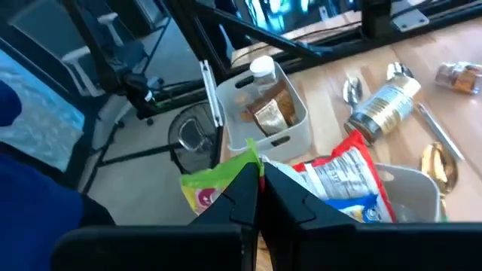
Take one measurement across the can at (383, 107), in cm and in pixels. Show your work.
True span ≈ 5.6 cm
Endpoints: (372, 95), (398, 124)
Span in pixels = √((398 − 372)² + (124 − 95)²) = 39 px
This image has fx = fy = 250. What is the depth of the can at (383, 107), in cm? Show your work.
Distance = focal length × true span / span in pixels = 250 × 5.6 / 39 = 35.9 cm
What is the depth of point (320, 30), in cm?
62.1
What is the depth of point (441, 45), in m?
0.452
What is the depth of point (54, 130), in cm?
203.9
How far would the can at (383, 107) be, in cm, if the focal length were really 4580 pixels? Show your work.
Distance = focal length × true span / span in pixels = 4580 × 5.6 / 39 = 657.6 cm
